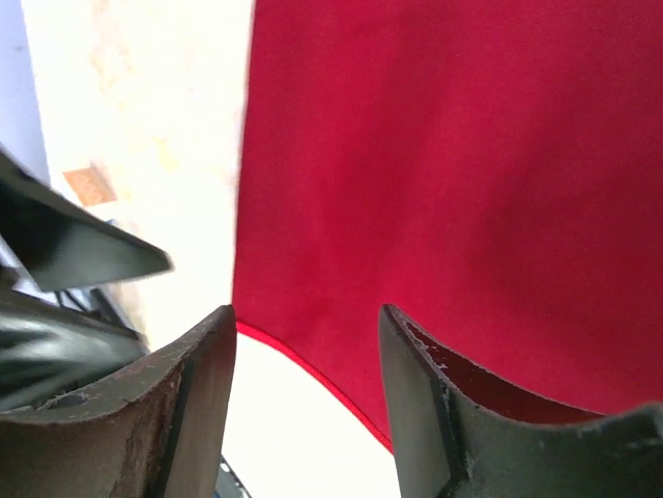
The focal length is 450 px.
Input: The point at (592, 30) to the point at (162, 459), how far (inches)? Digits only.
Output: 5.5
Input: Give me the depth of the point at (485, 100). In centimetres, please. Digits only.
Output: 14.2
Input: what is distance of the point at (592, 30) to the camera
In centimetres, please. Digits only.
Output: 11.7
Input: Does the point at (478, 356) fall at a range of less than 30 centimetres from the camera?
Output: yep
